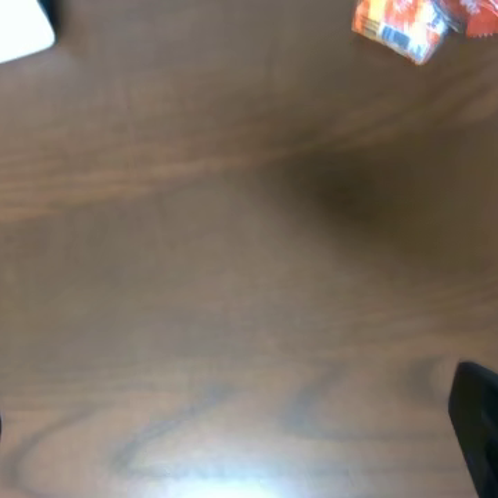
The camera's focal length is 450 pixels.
Should you shift left or right to be lined up with the small orange packet at (401, 22)? right
Would a 54 cm advance of the TCP along its approach vector fall short of the small orange packet at (401, 22)? no
For alignment with the small orange packet at (401, 22), how much vertical motion in the tool frame does the gripper need? 8.7 cm up
